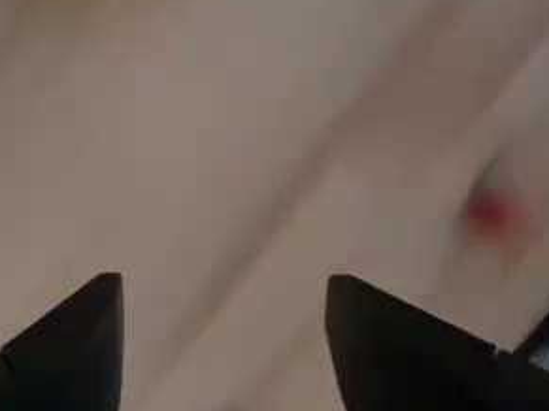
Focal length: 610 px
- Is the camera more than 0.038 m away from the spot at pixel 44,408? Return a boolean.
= true
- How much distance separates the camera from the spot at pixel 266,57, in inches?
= 8.7
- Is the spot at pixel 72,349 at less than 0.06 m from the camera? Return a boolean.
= false
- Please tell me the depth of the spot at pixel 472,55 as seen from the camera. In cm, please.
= 26.7
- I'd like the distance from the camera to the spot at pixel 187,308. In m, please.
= 0.256
